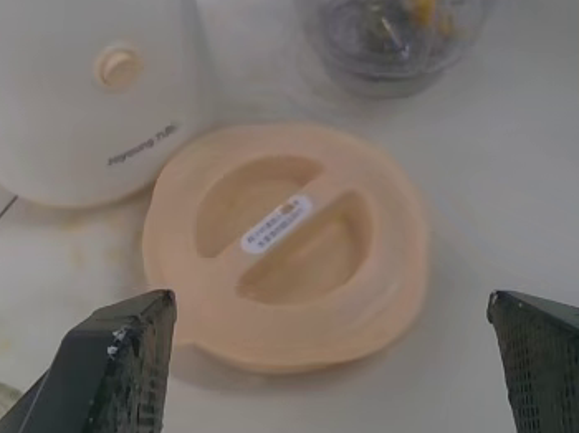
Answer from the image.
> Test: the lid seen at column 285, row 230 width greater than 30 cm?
No
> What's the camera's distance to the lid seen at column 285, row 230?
27.3 cm
